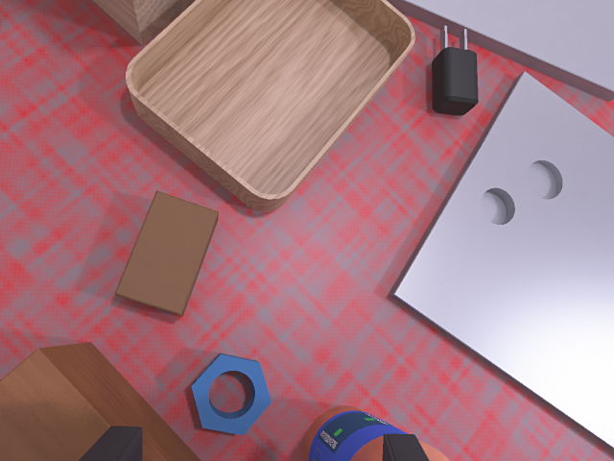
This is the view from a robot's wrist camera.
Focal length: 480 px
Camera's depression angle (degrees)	74°
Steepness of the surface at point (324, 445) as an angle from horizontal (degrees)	90°
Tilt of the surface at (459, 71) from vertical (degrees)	90°
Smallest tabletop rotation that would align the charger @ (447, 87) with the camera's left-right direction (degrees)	88°
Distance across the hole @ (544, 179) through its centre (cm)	2.4 centimetres
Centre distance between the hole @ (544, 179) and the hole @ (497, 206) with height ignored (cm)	3.7 centimetres
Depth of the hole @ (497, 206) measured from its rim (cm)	0.7 centimetres
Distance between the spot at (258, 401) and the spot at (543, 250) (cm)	17.9 centimetres
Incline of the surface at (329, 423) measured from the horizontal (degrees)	90°
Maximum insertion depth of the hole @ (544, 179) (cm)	0.5 centimetres
